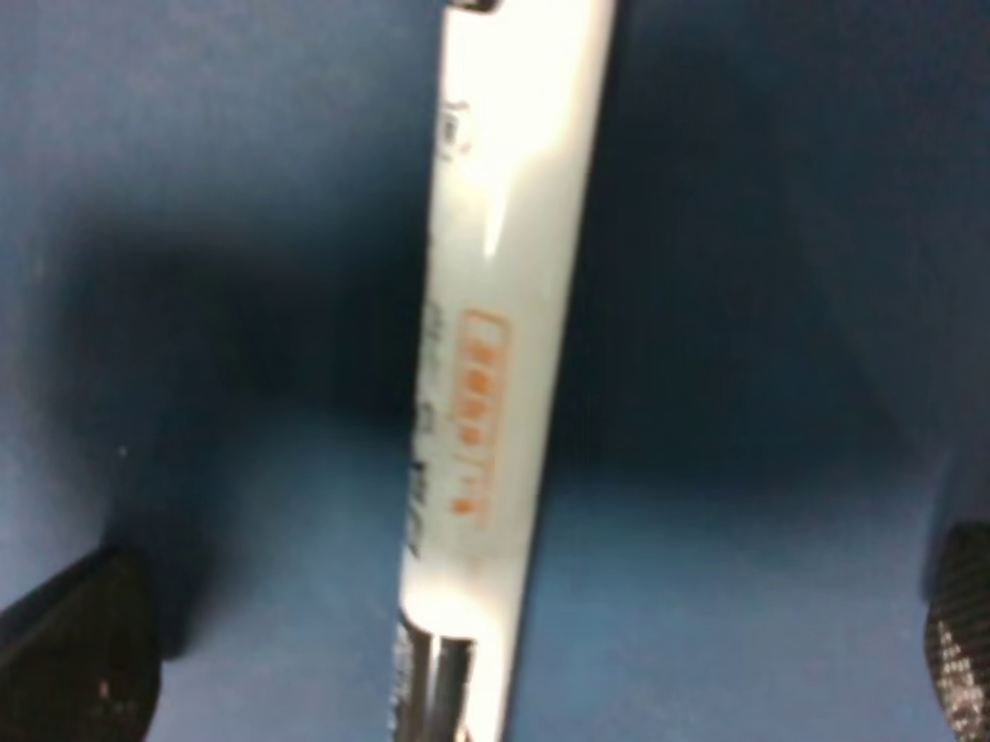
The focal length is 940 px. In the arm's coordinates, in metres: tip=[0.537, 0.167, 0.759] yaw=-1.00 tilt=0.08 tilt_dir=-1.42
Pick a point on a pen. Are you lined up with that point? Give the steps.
Pen: pixel (523, 61)
Where the gripper would land: (528, 605)
Error right in the image ≈ -0.001 m
Error up in the image ≈ 0.070 m
Image right, in the arm's axes = (cos(yaw), sin(yaw)) = (cos(-1.00), sin(-1.00)) = (0.540, -0.841)
Image up, in the arm's axes = (-sin(yaw), cos(yaw)) = (0.841, 0.540)
Move = error right · image right + error up · image up = -0.001 · (0.540, -0.841) + 0.070 · (0.841, 0.540) = (0.058, 0.039) m
Goal = tip + move = (0.537, 0.167) + (0.058, 0.039) = (0.595, 0.206) m
Distance to move = √(0.058² + 0.039²) = 0.070 m
Lined up (within 0.02 m)? 0.070 ≥ 0.02, so no
